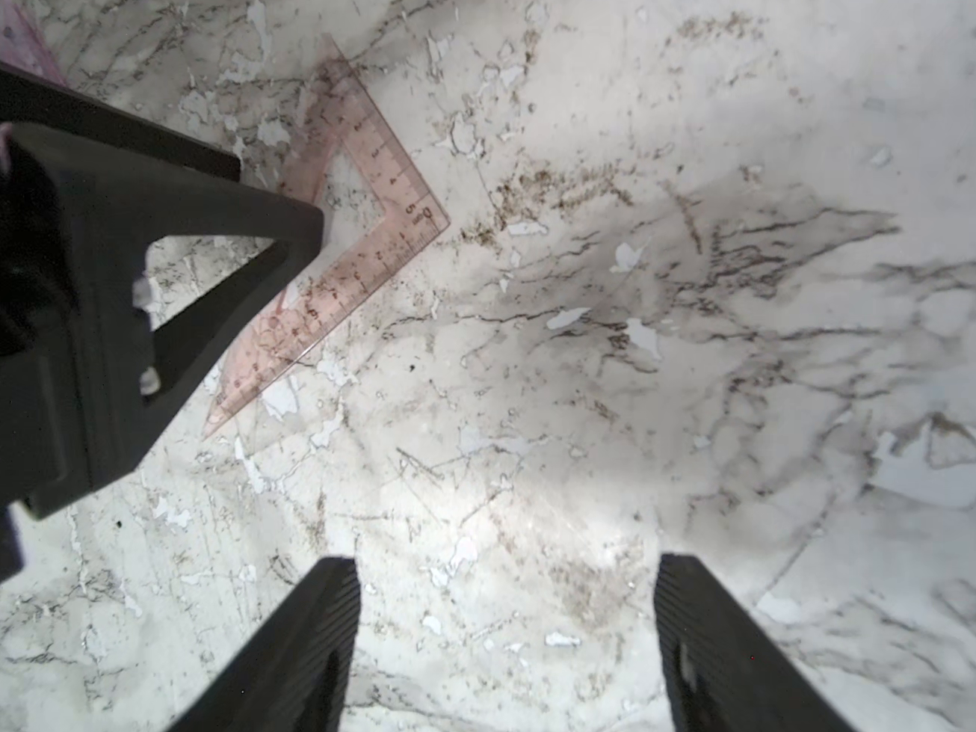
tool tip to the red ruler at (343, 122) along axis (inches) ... 4.0
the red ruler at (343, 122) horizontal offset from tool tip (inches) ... left: 1.9
